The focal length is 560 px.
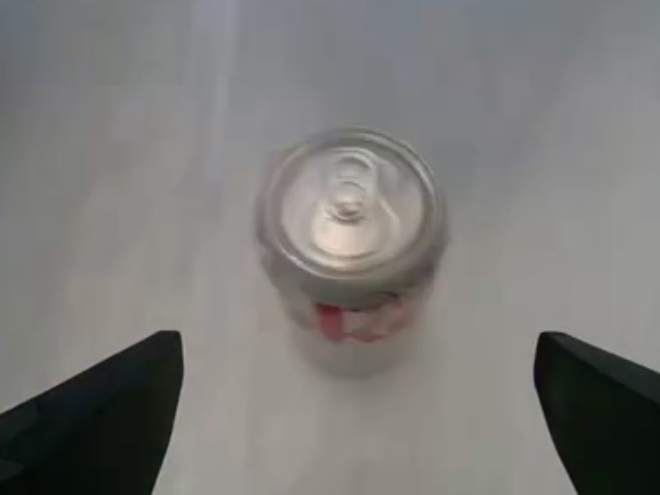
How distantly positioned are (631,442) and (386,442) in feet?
0.627

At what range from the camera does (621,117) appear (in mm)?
320

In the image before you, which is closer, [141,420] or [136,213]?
[141,420]

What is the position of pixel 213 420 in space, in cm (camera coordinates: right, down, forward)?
(-5.7, 8.4, 26.3)

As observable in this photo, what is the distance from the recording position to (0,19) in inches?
14.66

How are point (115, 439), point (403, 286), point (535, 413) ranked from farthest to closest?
point (535, 413) > point (403, 286) > point (115, 439)

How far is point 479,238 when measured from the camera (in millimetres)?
294

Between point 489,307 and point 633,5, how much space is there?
8.47 inches

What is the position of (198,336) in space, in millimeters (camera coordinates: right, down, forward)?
(-68, 46, 279)

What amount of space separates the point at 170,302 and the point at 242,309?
0.128 ft

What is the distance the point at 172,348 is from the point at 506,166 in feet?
0.827

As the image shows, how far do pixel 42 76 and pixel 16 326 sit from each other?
0.556 feet

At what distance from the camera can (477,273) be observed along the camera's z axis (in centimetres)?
28.7

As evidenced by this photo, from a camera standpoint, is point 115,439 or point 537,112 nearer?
point 115,439

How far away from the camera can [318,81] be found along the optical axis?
339 mm

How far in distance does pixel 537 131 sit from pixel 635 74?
0.226ft

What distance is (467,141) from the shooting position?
318mm

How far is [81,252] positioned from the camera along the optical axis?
300 mm

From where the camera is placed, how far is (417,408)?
0.861 feet

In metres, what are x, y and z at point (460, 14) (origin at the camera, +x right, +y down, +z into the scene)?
(0.080, -0.144, 0.354)

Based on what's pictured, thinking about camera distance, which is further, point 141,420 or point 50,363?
point 50,363

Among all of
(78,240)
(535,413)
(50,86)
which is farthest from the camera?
(50,86)

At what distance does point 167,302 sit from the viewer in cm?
28.7
